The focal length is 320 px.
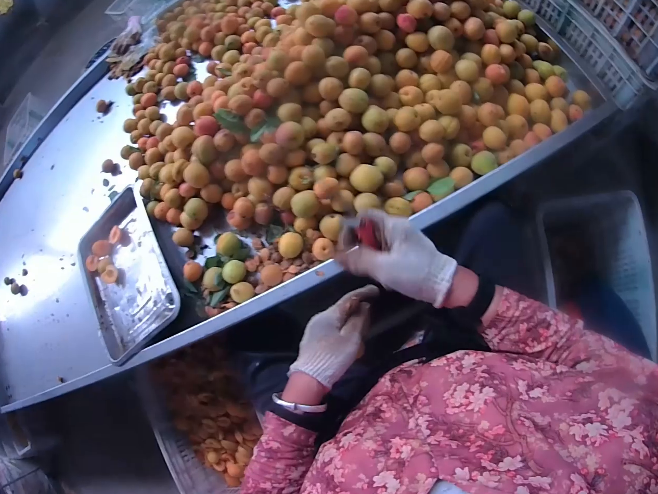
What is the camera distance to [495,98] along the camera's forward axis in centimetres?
48.9

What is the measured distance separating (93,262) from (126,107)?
46.3 cm

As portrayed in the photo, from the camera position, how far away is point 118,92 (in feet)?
2.504

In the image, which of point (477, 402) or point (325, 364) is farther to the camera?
point (325, 364)

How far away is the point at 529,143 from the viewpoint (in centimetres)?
46.9

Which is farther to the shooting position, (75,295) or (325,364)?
(75,295)

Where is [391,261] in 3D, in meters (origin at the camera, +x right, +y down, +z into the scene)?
(0.061, 0.014, 0.308)

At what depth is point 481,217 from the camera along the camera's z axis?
463 millimetres

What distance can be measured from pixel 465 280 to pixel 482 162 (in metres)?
0.262

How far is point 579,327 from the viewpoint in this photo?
263mm

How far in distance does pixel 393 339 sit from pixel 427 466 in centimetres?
42.5

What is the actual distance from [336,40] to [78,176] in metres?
0.828

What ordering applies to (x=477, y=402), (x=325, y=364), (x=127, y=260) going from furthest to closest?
1. (x=127, y=260)
2. (x=325, y=364)
3. (x=477, y=402)

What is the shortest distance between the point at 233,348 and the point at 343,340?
1.416 feet

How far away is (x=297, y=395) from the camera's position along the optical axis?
34.1 cm

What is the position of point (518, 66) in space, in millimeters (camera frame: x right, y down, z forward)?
(373, -343, 468)

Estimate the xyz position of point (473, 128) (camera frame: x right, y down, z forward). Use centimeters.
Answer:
(24.8, -19.7, 47.8)

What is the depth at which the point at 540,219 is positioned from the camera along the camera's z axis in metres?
0.591

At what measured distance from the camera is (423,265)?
304 millimetres

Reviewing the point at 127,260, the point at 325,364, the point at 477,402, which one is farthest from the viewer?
the point at 127,260

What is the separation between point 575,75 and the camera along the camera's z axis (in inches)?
18.50

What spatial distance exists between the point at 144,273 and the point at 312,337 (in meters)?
0.436
